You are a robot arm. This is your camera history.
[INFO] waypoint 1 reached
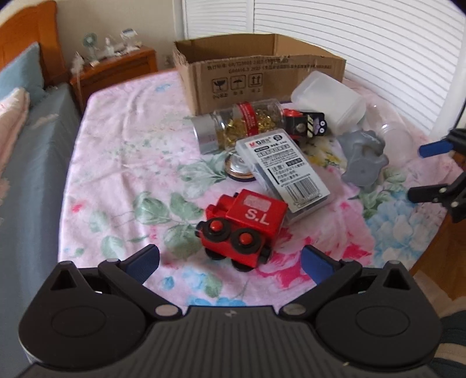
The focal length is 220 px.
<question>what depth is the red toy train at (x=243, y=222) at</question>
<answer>Roughly 13.9cm.</answer>
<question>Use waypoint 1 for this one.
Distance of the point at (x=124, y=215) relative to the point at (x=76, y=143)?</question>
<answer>Roughly 18.3cm.</answer>
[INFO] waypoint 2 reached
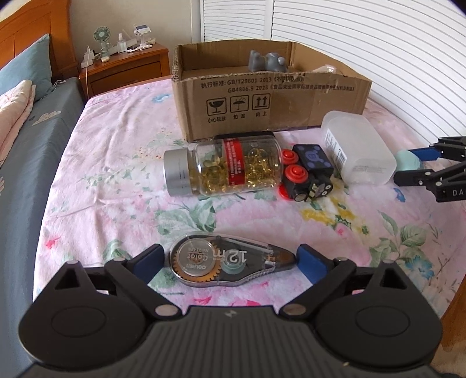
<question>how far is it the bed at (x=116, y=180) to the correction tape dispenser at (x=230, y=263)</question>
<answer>Roughly 14.7cm.</answer>
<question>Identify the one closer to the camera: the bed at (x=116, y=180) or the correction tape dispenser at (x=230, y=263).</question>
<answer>The correction tape dispenser.</answer>
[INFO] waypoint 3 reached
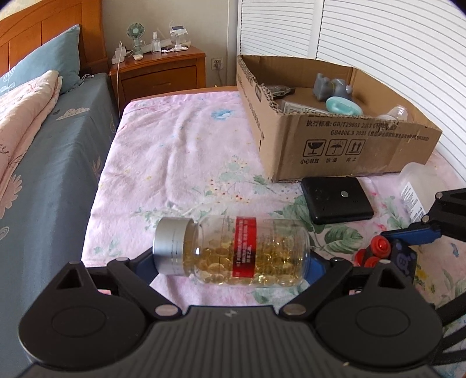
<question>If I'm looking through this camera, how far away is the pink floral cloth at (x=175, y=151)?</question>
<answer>Roughly 24.2cm.</answer>
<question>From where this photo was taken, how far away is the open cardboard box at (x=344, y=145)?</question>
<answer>Roughly 18.1cm.</answer>
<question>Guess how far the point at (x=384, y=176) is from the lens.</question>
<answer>Roughly 21.9cm.</answer>
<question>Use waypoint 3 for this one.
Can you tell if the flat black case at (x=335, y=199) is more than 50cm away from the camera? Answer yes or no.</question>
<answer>No.</answer>
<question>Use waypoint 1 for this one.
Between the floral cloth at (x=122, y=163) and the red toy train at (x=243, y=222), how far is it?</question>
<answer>Roughly 16.4cm.</answer>
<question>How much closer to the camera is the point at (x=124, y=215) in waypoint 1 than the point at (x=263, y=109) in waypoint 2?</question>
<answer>4.5cm.</answer>
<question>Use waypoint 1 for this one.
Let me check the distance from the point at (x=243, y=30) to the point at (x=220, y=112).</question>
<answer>Roughly 87.7cm.</answer>
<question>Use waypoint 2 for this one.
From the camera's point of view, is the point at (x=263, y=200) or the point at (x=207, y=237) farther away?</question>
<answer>The point at (x=263, y=200).</answer>
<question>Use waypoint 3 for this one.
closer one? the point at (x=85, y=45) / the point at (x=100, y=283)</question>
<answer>The point at (x=100, y=283).</answer>
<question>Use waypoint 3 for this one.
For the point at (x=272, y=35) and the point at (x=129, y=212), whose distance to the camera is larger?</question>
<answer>The point at (x=272, y=35).</answer>
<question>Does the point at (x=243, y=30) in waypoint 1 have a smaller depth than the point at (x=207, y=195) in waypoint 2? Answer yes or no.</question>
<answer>No.</answer>
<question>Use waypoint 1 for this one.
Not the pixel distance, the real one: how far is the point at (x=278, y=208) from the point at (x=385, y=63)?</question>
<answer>Roughly 56.8cm.</answer>
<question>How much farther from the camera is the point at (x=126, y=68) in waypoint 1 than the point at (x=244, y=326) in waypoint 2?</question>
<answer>83.9cm.</answer>
